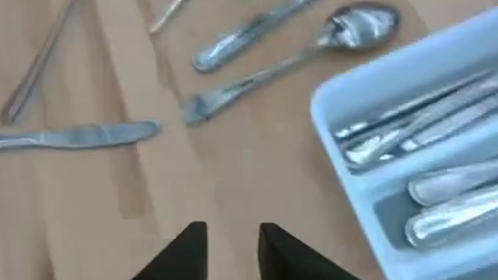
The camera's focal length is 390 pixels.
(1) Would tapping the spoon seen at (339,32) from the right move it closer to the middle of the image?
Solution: Yes.
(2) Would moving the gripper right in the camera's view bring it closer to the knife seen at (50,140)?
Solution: No.
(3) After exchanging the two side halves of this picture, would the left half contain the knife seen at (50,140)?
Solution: No.
